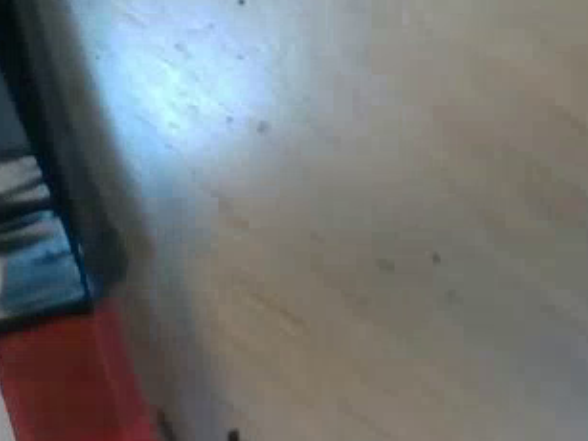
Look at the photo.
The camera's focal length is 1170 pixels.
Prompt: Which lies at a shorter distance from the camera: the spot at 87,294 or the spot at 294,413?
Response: spot at 87,294

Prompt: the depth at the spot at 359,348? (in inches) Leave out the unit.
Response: 8.5

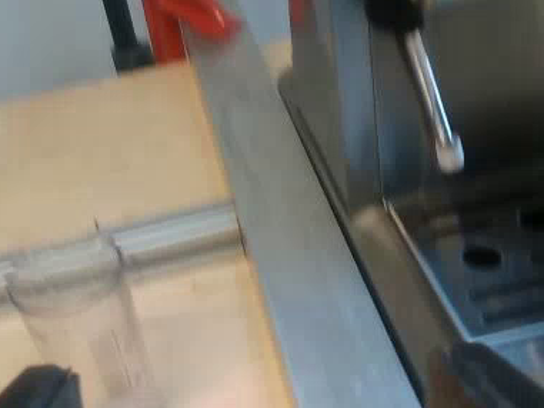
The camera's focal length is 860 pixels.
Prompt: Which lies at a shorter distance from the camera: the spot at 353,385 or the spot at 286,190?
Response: spot at 353,385

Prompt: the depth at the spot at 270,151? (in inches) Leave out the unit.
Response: 21.0

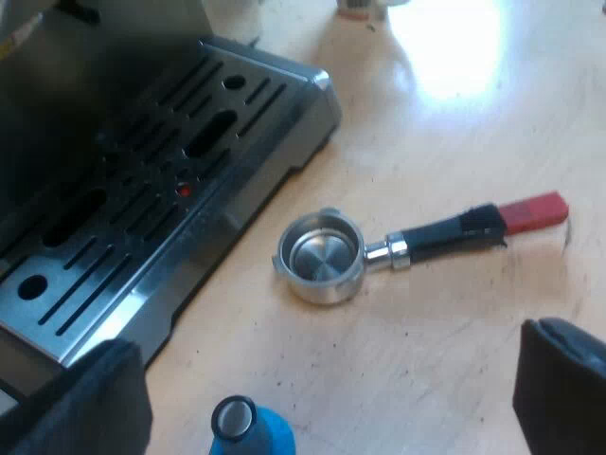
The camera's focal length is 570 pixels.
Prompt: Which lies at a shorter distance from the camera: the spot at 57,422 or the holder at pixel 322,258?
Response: spot at 57,422

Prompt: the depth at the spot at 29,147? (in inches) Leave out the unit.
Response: 15.9

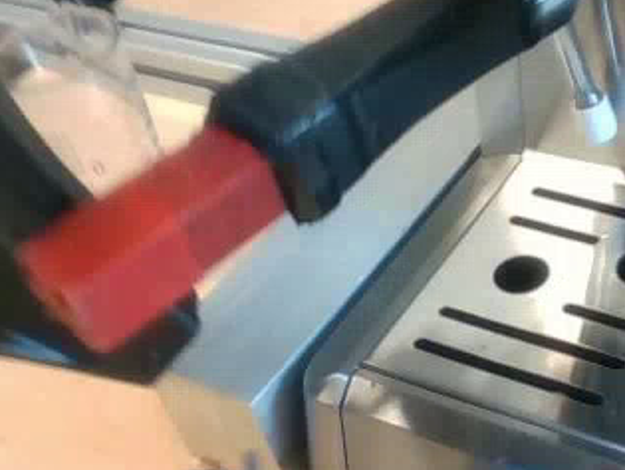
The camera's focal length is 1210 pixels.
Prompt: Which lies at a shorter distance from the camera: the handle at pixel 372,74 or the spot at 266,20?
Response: handle at pixel 372,74

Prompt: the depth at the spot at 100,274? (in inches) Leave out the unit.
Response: 8.9

